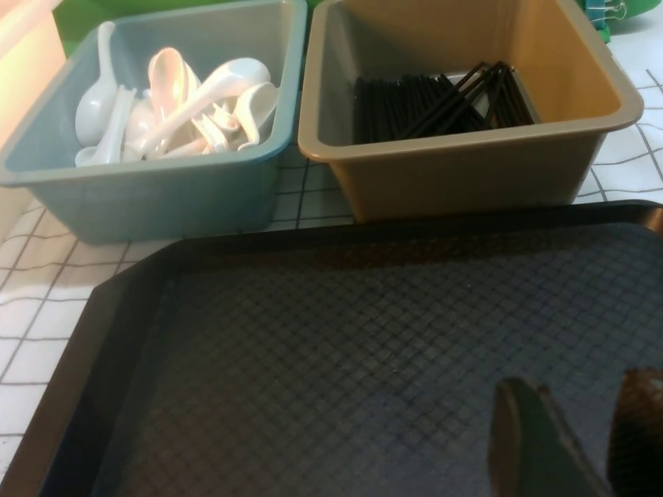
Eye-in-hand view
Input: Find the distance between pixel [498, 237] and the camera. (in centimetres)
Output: 47.6 cm
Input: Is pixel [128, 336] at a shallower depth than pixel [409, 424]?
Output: no
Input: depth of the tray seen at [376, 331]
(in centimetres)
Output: 42.4 cm
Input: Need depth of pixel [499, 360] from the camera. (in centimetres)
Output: 38.9 cm
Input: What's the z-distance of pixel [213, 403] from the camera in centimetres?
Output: 40.0 cm
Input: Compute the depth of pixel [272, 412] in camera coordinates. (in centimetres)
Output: 38.7 cm
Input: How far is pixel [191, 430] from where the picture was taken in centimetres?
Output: 38.7 cm
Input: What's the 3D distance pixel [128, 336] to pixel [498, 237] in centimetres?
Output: 28.0 cm
